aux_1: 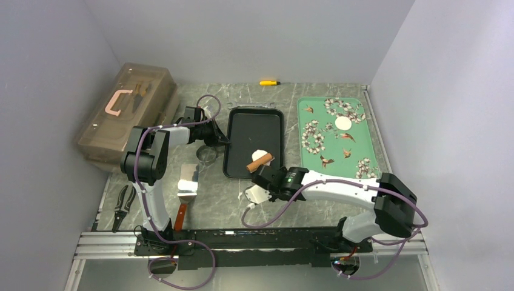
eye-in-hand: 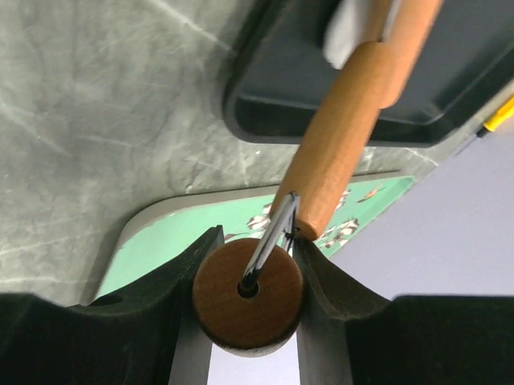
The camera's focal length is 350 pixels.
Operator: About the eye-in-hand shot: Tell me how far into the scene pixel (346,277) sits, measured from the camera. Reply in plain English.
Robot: In camera coordinates, pixel (346,277) has a depth of 0.090 metres.
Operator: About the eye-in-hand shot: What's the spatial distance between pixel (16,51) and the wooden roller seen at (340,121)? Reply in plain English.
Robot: The real-world distance between pixel (16,51) and the wooden roller seen at (340,121) is approximately 0.126 metres.
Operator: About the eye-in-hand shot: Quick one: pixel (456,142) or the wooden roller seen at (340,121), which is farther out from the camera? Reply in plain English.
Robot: When the wooden roller seen at (340,121) and pixel (456,142) are compared by camera distance, the farther is pixel (456,142).
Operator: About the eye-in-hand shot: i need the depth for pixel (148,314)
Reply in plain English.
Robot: From where the picture was taken, pixel (148,314) is about 0.061 metres away.
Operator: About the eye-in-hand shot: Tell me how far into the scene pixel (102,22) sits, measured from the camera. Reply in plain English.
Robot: Looking through the camera, pixel (102,22) is about 0.137 metres away.
